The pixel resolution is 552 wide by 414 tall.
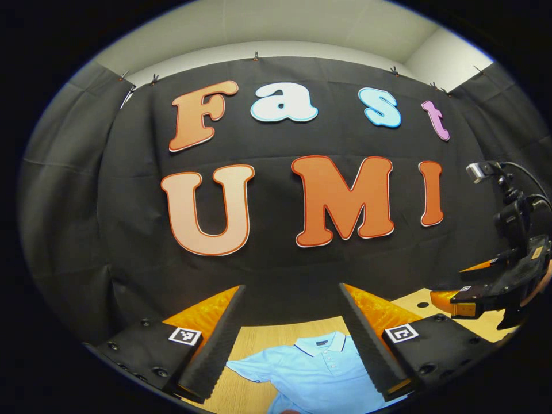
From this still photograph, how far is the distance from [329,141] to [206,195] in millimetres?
483

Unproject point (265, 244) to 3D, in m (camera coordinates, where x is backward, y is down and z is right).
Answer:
(-0.619, 0.147, -0.038)

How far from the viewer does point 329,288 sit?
61.9 cm

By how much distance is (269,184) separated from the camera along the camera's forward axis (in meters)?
0.606

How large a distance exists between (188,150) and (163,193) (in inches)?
8.33

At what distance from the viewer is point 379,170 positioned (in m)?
0.575

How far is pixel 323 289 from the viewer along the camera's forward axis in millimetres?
621

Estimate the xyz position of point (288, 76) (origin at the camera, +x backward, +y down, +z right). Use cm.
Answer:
(-59.0, -62.4, 3.6)

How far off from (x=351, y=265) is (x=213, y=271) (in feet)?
1.698

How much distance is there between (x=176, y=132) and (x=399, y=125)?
36.40 inches

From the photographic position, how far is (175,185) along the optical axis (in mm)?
612

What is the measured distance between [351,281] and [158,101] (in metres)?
1.266

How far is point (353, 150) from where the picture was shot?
0.587 m

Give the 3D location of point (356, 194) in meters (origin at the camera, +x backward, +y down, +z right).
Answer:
(-0.586, -0.049, 0.274)

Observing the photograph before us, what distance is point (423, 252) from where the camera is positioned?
584 mm

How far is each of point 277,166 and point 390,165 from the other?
0.420 metres

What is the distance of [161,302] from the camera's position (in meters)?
0.592

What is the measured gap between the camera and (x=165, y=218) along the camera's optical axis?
0.626 metres
